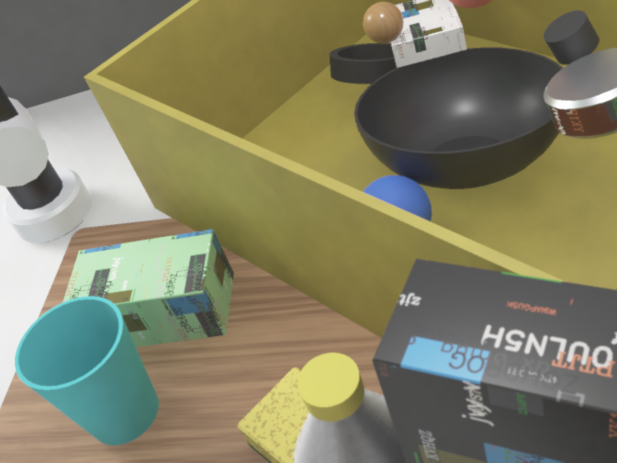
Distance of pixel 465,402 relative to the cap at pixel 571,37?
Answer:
16.8 inches
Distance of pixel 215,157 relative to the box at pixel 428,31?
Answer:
10.7 inches
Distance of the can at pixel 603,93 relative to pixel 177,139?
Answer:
13.5 inches
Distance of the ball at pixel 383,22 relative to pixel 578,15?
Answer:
7.4 inches
